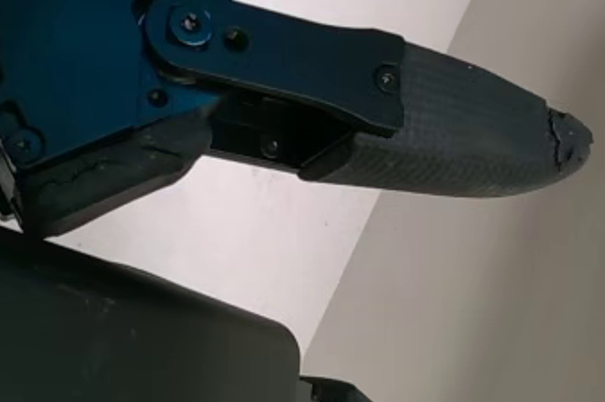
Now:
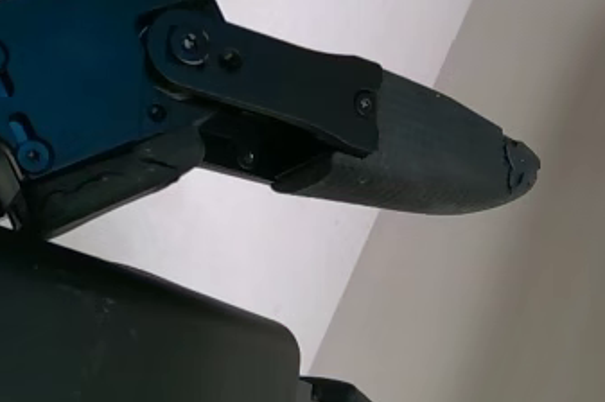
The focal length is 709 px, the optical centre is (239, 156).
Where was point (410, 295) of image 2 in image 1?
[401, 302]
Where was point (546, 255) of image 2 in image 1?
[538, 265]
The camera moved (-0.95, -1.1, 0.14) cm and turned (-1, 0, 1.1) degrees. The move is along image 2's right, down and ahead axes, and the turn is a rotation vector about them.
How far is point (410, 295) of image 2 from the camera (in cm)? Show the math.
In image 1: (401, 302)
Lens distortion: small
With the camera's turn undone = (401, 302) rotated by (1, 0, -1.1) degrees = (403, 286)
Disparity in y = 286 - 295 = -9 px, too small to triangulate
Depth by eye ≈ 97.8 cm
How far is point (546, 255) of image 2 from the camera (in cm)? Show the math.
In image 1: (538, 265)
Lens distortion: small
With the camera's turn undone = (538, 265) rotated by (1, 0, -1.1) degrees = (539, 247)
Disparity in y = 247 - 255 = -8 px, too small to triangulate
Depth by eye ≈ 95.8 cm
